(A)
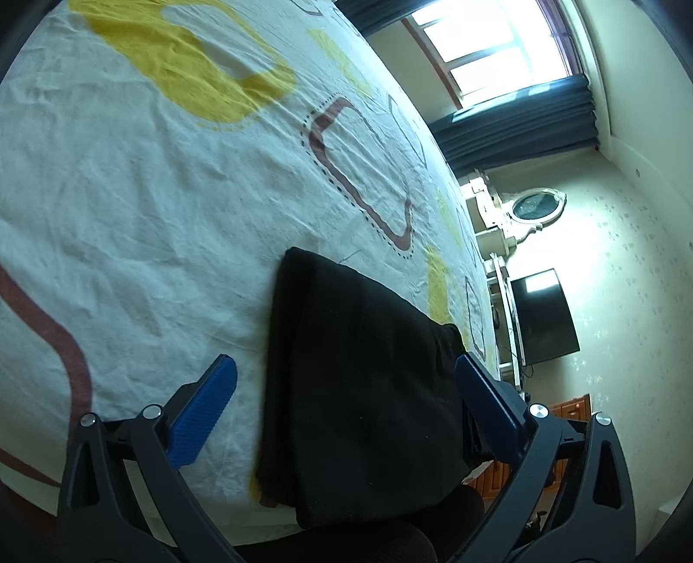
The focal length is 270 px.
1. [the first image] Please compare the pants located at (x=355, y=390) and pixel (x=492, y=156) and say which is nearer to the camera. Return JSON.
{"value": "pants located at (x=355, y=390)"}
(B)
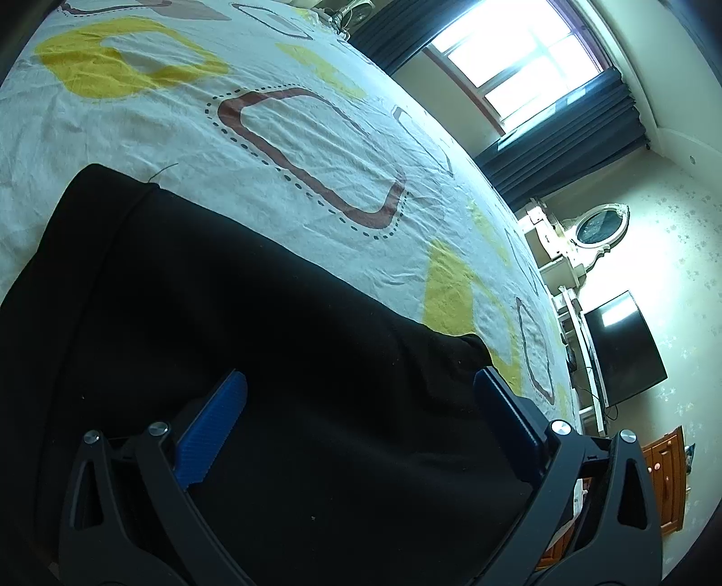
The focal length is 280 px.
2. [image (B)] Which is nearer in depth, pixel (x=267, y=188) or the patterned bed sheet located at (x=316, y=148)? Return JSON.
{"value": "pixel (x=267, y=188)"}
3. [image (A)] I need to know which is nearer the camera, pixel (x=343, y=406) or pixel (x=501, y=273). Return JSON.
{"value": "pixel (x=343, y=406)"}
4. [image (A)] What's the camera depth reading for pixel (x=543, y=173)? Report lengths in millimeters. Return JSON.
{"value_mm": 2443}
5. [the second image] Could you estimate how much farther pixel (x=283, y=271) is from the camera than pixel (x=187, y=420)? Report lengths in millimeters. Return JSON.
{"value_mm": 58}
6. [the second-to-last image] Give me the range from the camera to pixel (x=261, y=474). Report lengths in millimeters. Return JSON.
{"value_mm": 98}
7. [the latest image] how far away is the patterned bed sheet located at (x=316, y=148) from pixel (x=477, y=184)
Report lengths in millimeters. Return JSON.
{"value_mm": 855}
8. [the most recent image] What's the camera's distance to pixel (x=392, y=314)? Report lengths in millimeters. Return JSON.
{"value_mm": 174}
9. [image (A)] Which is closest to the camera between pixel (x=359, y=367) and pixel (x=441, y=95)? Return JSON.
{"value": "pixel (x=359, y=367)"}
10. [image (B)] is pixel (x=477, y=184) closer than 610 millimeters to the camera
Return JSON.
{"value": false}
